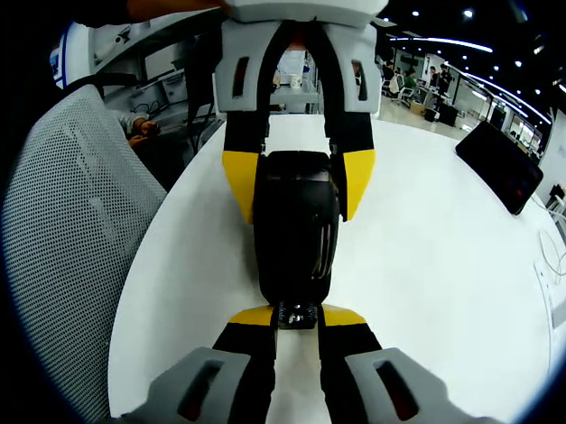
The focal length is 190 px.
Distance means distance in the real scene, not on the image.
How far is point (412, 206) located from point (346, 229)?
9.7 centimetres

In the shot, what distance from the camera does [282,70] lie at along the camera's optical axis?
0.87 metres

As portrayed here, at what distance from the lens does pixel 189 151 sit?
3.426 ft

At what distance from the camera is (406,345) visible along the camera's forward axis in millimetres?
92

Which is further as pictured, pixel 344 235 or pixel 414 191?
pixel 414 191

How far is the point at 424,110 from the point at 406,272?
15.042ft

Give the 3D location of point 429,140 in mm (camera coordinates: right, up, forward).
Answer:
(350, 177, 340)

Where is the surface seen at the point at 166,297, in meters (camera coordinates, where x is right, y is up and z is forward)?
(-0.099, -0.071, 0.129)

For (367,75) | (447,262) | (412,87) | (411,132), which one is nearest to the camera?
(367,75)

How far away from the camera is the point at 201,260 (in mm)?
155

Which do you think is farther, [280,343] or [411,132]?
[411,132]

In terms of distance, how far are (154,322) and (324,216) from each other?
15.5cm

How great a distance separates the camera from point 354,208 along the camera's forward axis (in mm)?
116

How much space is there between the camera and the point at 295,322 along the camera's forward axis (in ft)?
0.34

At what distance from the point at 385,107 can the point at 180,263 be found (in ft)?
13.46

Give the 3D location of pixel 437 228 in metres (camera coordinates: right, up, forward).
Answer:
(0.173, -0.018, 0.163)

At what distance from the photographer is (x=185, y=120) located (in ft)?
2.90

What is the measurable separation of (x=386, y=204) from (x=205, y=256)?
0.20m

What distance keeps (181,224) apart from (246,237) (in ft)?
0.26

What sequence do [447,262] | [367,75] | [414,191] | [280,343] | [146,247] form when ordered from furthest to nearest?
[414,191], [146,247], [447,262], [280,343], [367,75]

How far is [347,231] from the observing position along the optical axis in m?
0.17

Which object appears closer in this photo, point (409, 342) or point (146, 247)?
point (409, 342)

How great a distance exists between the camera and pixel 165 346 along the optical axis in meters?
0.10
